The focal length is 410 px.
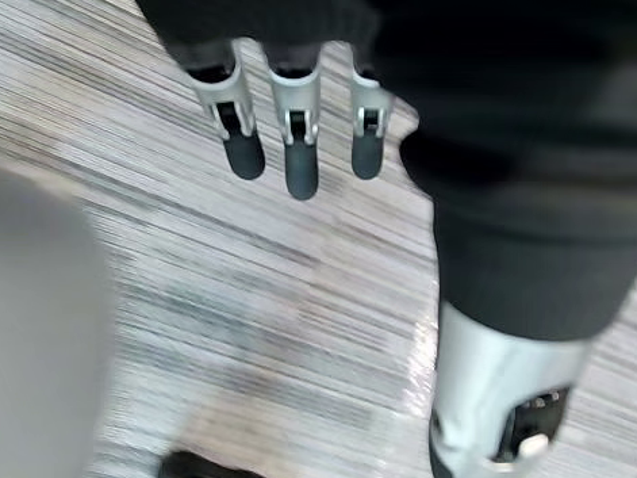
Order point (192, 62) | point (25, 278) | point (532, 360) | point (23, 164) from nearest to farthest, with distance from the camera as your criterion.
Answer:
point (532, 360) < point (192, 62) < point (25, 278) < point (23, 164)

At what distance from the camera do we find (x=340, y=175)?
55.3 centimetres

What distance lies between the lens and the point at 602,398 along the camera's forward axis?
23.64 inches

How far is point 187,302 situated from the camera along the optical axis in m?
0.514

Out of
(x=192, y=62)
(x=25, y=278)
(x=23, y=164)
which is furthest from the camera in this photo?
(x=23, y=164)

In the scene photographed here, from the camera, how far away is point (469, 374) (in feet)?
0.229

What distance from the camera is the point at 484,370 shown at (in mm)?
67

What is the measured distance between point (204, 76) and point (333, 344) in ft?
1.531

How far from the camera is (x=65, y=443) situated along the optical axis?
133 mm

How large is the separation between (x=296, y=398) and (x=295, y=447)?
0.216ft

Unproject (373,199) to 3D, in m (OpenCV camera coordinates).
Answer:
(0.077, -0.054, 0.559)

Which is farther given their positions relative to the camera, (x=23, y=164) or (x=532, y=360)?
(x=23, y=164)

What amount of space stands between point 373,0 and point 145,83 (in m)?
0.530

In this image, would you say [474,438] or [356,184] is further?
[356,184]

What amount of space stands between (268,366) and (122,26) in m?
0.454

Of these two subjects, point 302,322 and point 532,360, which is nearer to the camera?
point 532,360

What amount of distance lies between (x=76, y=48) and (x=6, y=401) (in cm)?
50.5

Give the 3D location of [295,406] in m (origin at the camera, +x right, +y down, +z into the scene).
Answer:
(-0.031, 0.223, 0.533)

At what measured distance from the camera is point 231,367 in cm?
52.2

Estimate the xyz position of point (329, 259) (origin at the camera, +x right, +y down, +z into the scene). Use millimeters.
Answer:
(15, 27, 543)

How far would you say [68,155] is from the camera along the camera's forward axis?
19.33 inches

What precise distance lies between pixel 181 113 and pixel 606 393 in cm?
74.0

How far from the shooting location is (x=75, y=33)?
50.5 cm
